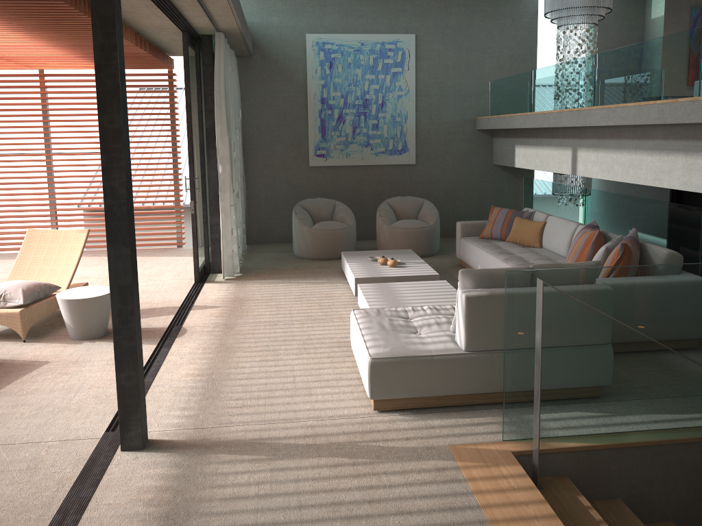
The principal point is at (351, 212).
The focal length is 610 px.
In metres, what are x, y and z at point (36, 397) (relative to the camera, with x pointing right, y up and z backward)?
(-2.14, -1.27, -4.13)

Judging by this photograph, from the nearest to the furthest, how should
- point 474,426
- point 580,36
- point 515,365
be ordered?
point 515,365
point 474,426
point 580,36

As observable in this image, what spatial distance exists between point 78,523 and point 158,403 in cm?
123

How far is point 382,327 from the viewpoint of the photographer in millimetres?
4182

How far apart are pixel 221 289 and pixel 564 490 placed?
4546 millimetres

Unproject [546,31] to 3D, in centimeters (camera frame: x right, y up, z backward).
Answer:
(320, 297, -995)

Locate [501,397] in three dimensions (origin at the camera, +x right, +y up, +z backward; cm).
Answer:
(96, -118, -386)

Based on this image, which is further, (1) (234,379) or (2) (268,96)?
(2) (268,96)

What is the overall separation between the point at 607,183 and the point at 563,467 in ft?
23.5

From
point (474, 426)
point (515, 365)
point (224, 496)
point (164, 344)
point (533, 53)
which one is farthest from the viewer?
point (533, 53)

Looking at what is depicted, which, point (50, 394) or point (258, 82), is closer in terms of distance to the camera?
point (50, 394)

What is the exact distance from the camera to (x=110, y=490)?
2999 millimetres

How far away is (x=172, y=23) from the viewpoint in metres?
6.57

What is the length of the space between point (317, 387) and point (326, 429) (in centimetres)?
61

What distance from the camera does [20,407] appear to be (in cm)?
398

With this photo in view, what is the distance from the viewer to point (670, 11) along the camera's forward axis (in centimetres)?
948

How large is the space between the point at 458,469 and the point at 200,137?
17.9ft

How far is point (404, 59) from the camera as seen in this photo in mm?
9595

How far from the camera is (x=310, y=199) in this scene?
9.01m

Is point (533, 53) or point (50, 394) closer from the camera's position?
point (50, 394)

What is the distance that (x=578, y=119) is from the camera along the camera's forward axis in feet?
21.2

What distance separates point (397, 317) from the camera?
442 centimetres

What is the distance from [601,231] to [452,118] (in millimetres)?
4355
